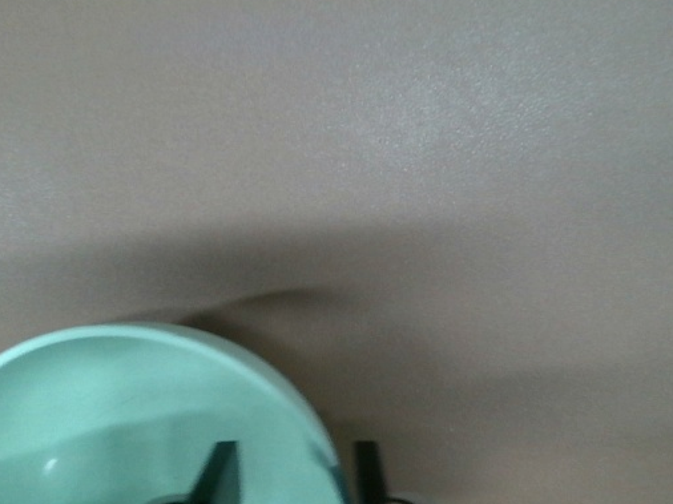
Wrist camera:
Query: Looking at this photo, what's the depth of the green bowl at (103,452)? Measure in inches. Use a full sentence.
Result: From where the picture was taken, the green bowl at (103,452) is about 7.7 in away.
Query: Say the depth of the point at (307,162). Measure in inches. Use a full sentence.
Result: The point at (307,162) sits 7.0 in from the camera.
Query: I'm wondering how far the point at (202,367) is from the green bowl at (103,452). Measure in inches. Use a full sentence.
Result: Measured in 3D, the distance from the green bowl at (103,452) to the point at (202,367) is 2.2 in.
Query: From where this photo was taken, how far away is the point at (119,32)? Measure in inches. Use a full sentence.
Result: The point at (119,32) is at a depth of 6.9 in.
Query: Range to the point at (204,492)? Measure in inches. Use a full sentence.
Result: The camera is separated from the point at (204,492) by 4.9 in.
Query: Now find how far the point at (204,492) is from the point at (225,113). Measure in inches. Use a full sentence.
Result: The estimated distance from the point at (204,492) to the point at (225,113) is 4.7 in.
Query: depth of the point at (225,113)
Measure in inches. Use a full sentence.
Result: The range from the camera to the point at (225,113) is 7.0 in.
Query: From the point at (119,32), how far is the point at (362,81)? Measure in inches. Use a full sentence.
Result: distance from the point at (119,32) to the point at (362,81) is roughly 3.3 in
